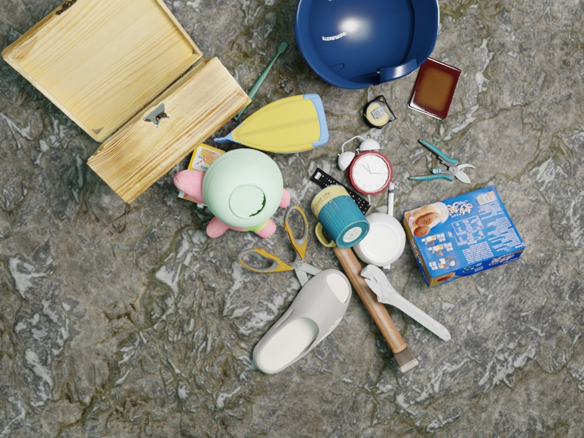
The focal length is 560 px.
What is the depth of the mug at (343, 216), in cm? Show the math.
Endpoints: (318, 193), (355, 245)
Real span ≈ 13.0 cm
Apparent span = √((355 − 318)² + (245 − 193)²) = 64 px
Distance from the camera = focal length × real span / apparent span = 560 × 13.0 / 64 = 113.8 cm
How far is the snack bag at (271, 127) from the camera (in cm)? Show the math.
Endpoints: (214, 141), (325, 118)
Real span ≈ 21.9 cm
Apparent span = √((325 − 214)² + (141 − 118)²) = 113 px
Distance from the camera = focal length × real span / apparent span = 560 × 21.9 / 113 = 108.5 cm
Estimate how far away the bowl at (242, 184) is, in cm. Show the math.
Endpoints: (246, 148), (246, 230)
Real span ≈ 14.9 cm
Apparent span = 230 − 148 = 82 px
Distance from the camera = focal length × real span / apparent span = 560 × 14.9 / 82 = 101.8 cm
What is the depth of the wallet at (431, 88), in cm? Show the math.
Endpoints: (442, 62), (425, 114)
Real span ≈ 11.7 cm
Apparent span = √((442 − 425)² + (114 − 62)²) = 55 px
Distance from the camera = focal length × real span / apparent span = 560 × 11.7 / 55 = 119.1 cm
